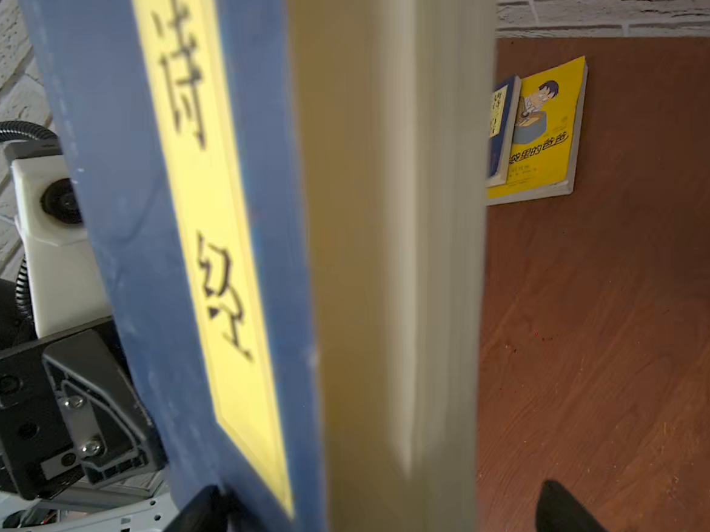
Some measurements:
distance camera the point at (586, 353)
(in cm) Number only.
40.3
distance camera the point at (164, 118)
(in cm) Number only.
7.1
distance camera the point at (40, 239)
(in cm) Number only.
20.0
